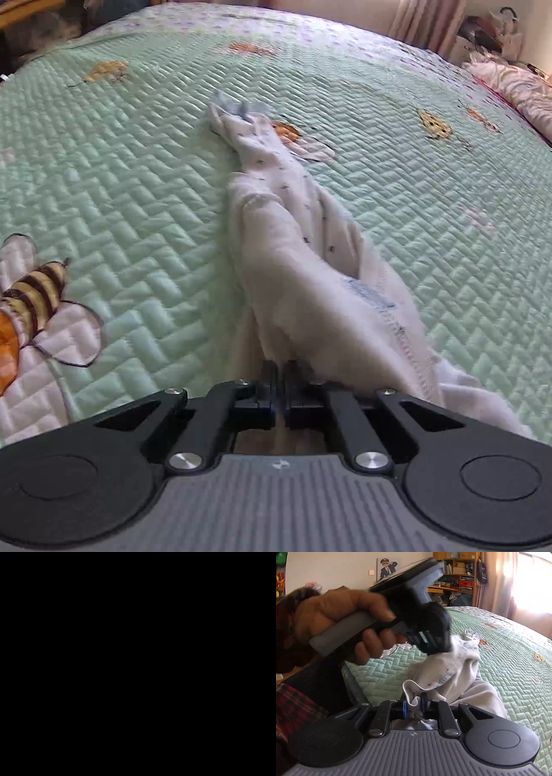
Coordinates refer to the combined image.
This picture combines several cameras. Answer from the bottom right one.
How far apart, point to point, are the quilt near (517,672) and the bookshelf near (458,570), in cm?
239.7 cm
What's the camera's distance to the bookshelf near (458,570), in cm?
182.8 cm
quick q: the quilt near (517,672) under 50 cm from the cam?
yes
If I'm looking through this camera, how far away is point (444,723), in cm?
6.4 cm
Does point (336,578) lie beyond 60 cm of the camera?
yes
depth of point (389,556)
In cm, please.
146.2 cm
